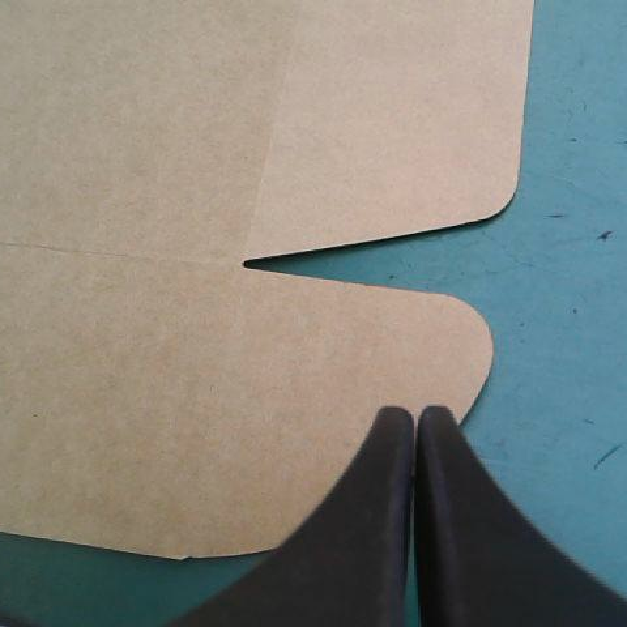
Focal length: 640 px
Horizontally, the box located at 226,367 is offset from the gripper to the left.
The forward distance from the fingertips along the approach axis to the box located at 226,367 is 99 mm.
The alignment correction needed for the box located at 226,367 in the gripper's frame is 65 mm to the left and 35 mm down.
